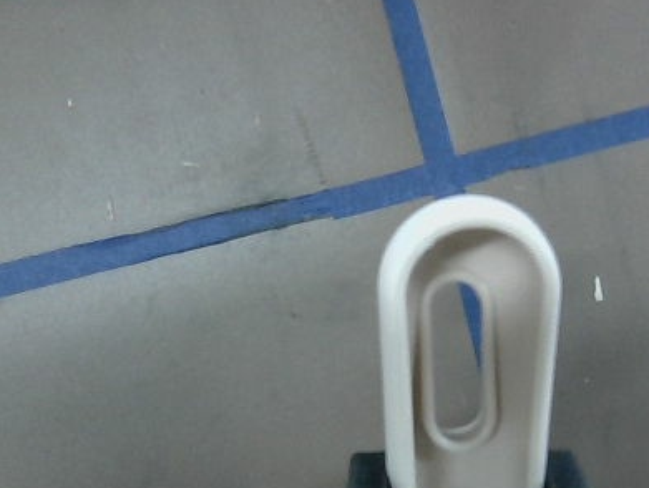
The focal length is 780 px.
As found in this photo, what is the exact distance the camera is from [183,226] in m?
0.25

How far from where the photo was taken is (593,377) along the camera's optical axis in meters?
0.24

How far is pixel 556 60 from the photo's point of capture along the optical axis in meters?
0.24

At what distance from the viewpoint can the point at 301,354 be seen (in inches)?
9.70

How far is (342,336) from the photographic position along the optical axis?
0.25 metres

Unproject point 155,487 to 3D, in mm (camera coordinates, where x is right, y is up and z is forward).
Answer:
(-53, -77, 248)

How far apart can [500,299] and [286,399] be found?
0.390 ft

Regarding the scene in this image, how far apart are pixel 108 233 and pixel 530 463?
0.16 meters

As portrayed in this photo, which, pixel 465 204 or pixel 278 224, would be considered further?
pixel 278 224

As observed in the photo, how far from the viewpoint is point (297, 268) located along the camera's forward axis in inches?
9.74

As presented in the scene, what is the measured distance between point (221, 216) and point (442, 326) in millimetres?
78

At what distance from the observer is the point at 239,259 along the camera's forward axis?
24.9 cm

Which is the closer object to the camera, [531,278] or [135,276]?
[531,278]

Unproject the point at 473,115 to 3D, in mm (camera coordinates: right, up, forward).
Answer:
(47, 41, 246)

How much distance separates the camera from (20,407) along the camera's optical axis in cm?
25.1

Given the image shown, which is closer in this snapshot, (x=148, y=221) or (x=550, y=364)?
(x=550, y=364)

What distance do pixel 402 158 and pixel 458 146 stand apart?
0.02 m

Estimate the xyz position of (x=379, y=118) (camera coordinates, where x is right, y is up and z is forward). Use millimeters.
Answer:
(17, 39, 248)

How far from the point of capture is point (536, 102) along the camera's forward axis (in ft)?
0.81

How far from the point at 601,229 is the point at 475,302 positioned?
1.86 inches

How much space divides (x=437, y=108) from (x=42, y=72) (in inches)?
4.82
